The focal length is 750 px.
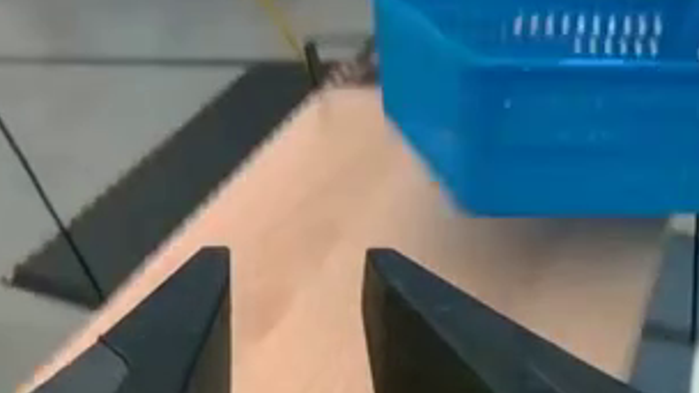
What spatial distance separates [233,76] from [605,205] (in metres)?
2.779

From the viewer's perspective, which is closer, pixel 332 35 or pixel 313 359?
pixel 313 359

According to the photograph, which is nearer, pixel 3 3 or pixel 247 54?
pixel 247 54

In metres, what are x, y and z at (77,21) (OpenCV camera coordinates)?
(-1.542, -0.990, 4.000)

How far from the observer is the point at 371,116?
40.8cm

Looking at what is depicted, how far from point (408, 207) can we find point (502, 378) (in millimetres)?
262

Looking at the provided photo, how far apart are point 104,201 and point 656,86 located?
2.280 metres

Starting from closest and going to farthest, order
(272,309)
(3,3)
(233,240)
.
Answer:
1. (272,309)
2. (233,240)
3. (3,3)

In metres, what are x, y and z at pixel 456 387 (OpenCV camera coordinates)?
(0.010, 0.018, 0.075)

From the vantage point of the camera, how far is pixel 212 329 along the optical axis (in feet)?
0.274

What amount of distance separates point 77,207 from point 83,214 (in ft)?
0.228

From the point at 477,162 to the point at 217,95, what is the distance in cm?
266.4

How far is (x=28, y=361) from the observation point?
1822mm

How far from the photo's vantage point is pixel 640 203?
0.876 ft

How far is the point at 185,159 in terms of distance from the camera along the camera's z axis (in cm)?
245.7

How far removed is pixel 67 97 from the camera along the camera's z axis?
3121 mm

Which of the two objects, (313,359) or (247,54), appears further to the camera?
(247,54)

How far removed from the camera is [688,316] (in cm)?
45.6

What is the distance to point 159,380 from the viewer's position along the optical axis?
6.7cm

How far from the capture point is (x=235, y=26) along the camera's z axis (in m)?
3.380

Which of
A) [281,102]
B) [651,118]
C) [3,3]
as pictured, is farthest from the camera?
[3,3]

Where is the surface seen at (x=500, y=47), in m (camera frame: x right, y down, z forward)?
(0.070, -0.072, 0.370)

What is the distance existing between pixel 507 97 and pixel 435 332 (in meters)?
0.167
